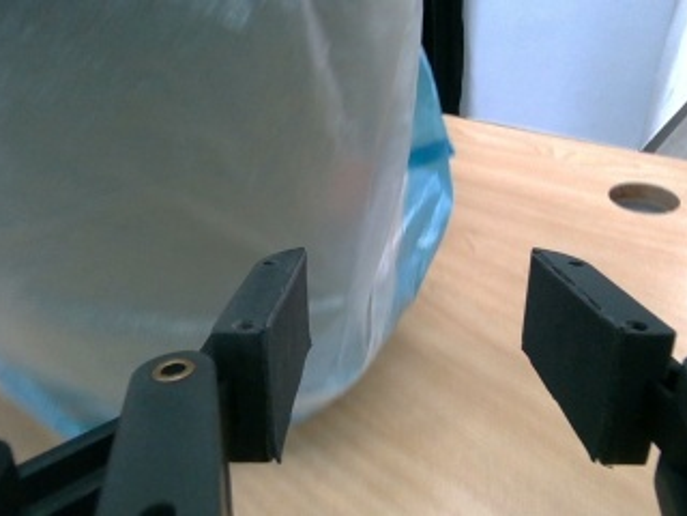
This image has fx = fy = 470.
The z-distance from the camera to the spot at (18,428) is 247 mm.
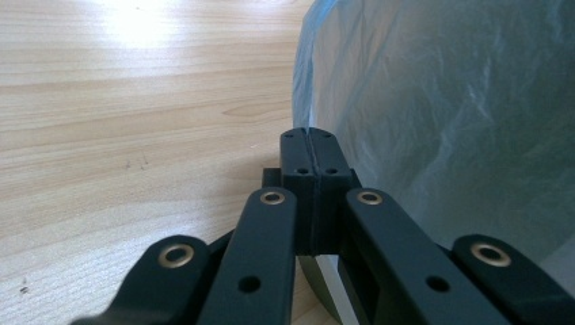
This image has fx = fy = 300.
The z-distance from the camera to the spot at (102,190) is 174 mm.
